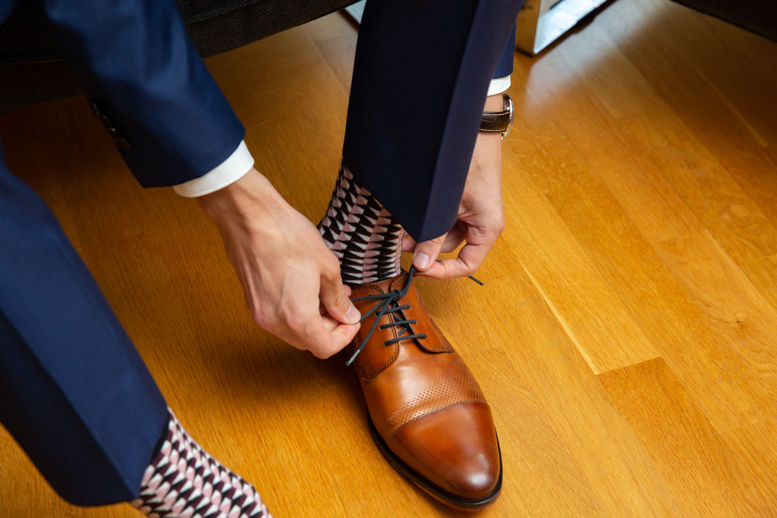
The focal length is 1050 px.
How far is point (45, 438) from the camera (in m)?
0.766
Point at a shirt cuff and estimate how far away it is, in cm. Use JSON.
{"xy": [219, 174], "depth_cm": 83.4}
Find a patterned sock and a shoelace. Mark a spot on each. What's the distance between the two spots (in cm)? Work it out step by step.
Patterned sock: pixel (360, 234), depth: about 101.5 cm
Shoelace: pixel (390, 307), depth: about 102.5 cm
Offset in the image plane: about 7.7 cm
Depth offset = 102.5 - 101.5 = 1.0 cm
Straight-line distance = sqrt(offset in the image plane^2 + depth offset^2) = sqrt(7.7^2 + 1.0^2) = 7.8 cm
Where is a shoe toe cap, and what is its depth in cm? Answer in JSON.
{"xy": [454, 450], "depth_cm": 95.7}
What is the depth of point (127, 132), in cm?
82.3
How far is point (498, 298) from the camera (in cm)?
113.9
